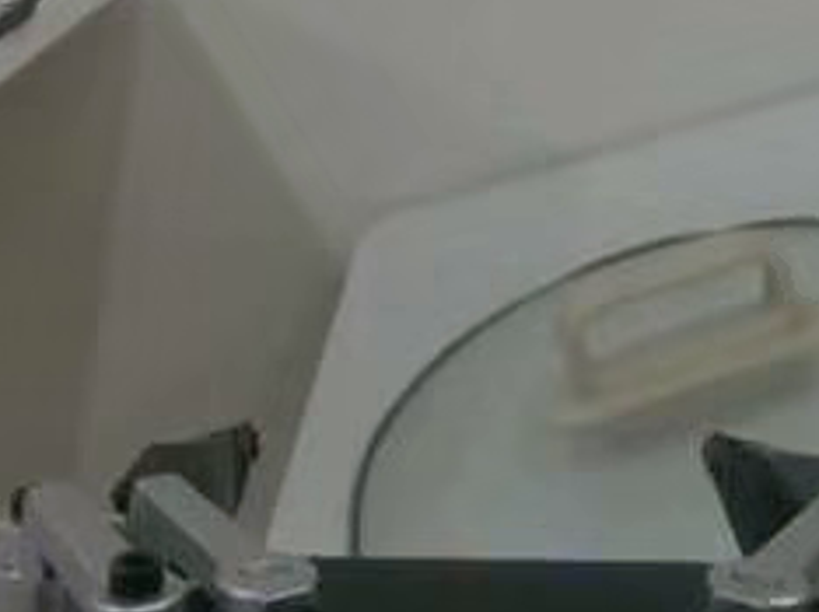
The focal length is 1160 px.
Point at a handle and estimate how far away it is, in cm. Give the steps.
Pixel: (726, 344)
Edges: (656, 252), (702, 388)
Size in the image = √((702 − 656)² + (388 − 252)²) = 144 px
Physical size ≈ 5.1 cm
Distance = focal length × physical size / size in the image = 1160 × 5.1 / 144 = 41.1 cm
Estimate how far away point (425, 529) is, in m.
0.428
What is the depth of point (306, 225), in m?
0.744
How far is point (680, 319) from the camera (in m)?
0.435
